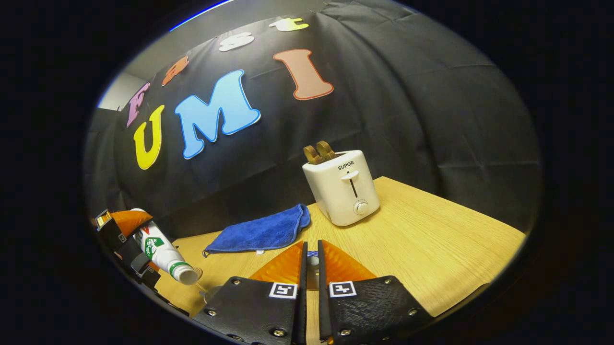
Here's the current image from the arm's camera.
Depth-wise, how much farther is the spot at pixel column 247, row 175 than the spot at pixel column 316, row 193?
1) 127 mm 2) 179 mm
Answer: 1) 127 mm
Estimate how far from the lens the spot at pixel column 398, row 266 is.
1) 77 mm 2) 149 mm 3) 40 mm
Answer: 2) 149 mm
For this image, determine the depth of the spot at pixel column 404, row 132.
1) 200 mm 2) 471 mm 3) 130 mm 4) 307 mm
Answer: 2) 471 mm
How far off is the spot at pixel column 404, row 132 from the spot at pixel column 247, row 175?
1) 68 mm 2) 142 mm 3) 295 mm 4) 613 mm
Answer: 4) 613 mm
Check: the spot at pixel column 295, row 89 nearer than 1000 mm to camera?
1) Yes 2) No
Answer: 1) Yes
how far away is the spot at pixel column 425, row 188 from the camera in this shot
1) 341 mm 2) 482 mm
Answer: 2) 482 mm
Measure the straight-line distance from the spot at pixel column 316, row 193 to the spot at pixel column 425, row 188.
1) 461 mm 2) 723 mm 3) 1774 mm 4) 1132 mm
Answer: 1) 461 mm
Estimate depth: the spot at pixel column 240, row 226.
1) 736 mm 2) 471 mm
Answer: 2) 471 mm
